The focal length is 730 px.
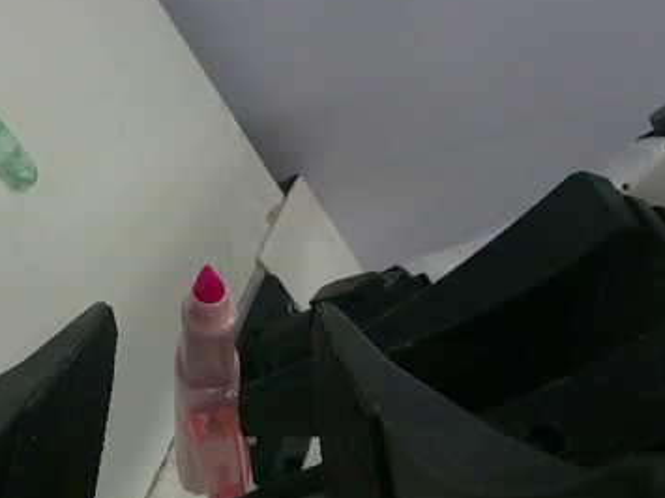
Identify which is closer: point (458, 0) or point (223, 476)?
point (223, 476)

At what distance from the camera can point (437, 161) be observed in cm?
79.6

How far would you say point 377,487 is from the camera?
8.4 centimetres

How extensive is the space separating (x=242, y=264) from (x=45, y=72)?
238mm

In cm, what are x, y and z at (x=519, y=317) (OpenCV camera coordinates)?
(4.8, 1.8, 19.7)

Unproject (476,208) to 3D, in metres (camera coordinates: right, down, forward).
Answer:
(0.154, -0.044, 0.814)

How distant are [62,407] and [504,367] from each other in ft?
0.46

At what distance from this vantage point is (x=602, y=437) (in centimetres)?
16.7

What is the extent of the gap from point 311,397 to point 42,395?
0.11 meters

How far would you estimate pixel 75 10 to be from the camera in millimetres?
559

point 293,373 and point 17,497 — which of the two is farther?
point 293,373

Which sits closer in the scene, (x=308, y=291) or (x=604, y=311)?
(x=604, y=311)

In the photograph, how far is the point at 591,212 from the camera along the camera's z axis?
0.19 m

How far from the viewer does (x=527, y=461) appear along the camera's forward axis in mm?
76

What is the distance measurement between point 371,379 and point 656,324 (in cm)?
10.3

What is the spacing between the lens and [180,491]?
1.451 feet

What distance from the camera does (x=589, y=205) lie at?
18.8 cm

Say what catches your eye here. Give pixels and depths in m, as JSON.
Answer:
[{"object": "marker", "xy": [212, 386], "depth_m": 0.172}]
